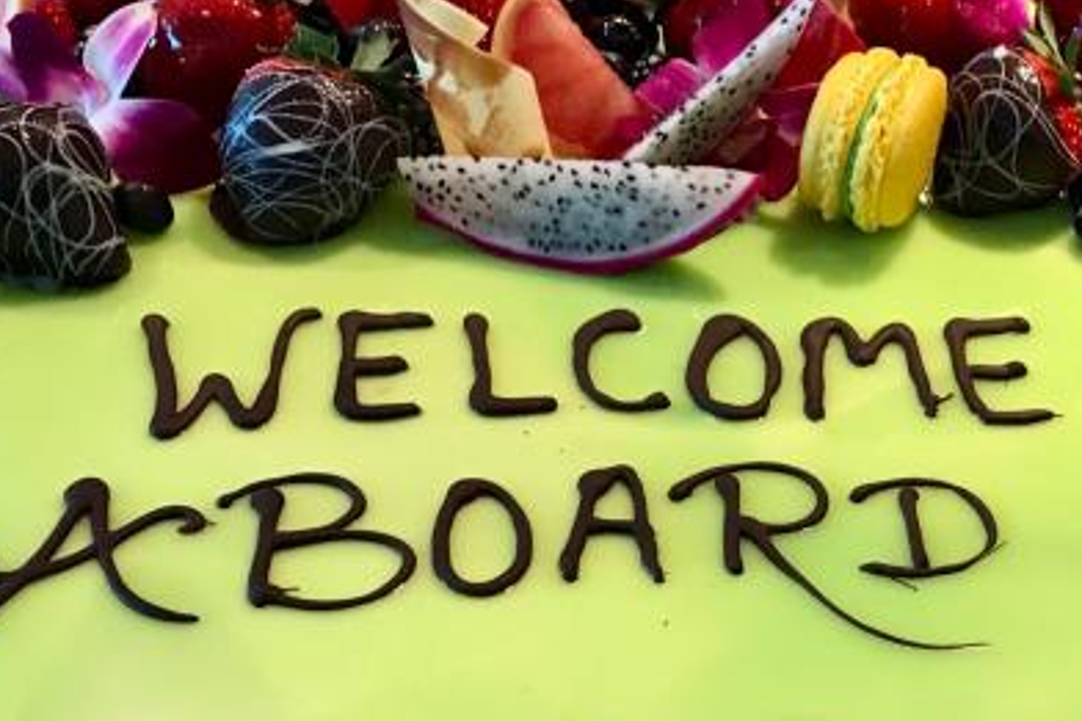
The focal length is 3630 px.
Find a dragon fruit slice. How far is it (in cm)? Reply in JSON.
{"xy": [581, 208], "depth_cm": 73.1}
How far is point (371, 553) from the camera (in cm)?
64.6
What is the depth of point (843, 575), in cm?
65.1
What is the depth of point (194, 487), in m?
0.660
